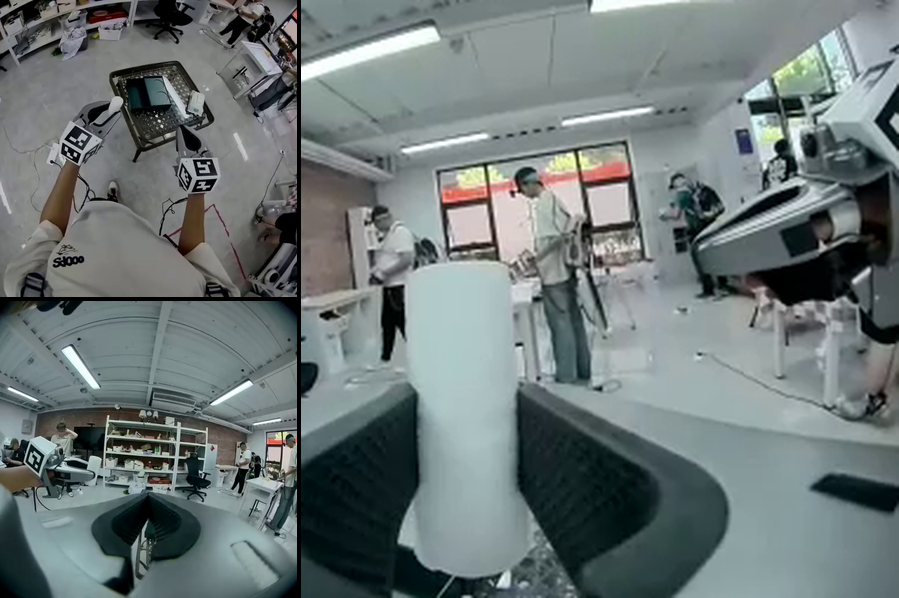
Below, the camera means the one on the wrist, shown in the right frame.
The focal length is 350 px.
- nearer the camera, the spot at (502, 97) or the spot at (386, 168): the spot at (502, 97)
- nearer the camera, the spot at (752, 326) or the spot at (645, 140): the spot at (752, 326)
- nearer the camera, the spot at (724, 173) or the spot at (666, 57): the spot at (666, 57)
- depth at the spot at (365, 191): 413 centimetres
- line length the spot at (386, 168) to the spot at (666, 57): 400 centimetres
